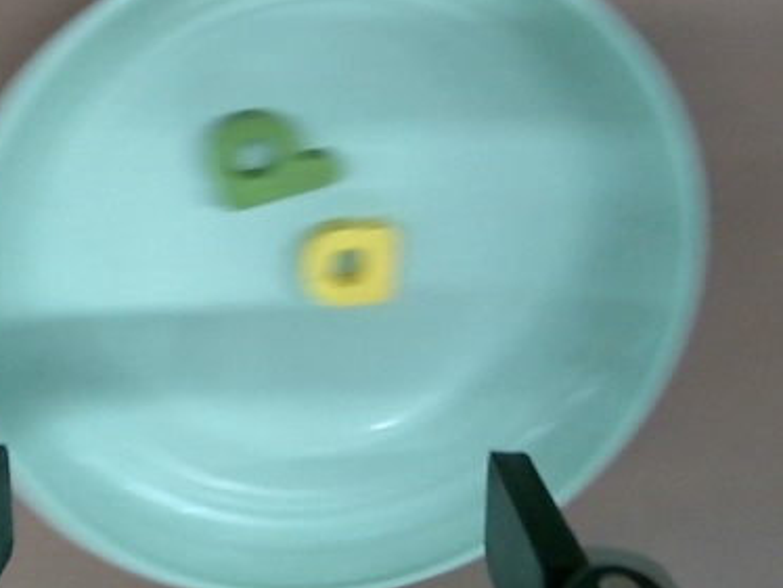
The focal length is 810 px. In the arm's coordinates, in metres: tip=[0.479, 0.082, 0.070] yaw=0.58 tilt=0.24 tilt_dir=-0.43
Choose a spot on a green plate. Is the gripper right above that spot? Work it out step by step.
Green plate: pixel (329, 218)
Going straight down, the gripper lands at: (235, 306)
Offset right in the picture ~ 0.027 m
Offset up in the picture ~ 0.025 m
Picture right, in the arm's axes = (cos(yaw), sin(yaw)) = (cos(0.58), sin(0.58)) = (0.836, 0.548)
Picture up, in the arm's axes = (-sin(yaw), cos(yaw)) = (-0.548, 0.836)
Move = offset right * picture right + offset up * picture up = 0.027 * (0.836, 0.548) + 0.025 * (-0.548, 0.836) = (0.009, 0.036) m
Goal = tip + move = (0.479, 0.082) + (0.009, 0.036) = (0.488, 0.118) m
Length of the move = sqrt(0.009**2 + 0.036**2) = 0.037 m
Lined up (within 0.02 m)? 0.037 >= 0.02, so no
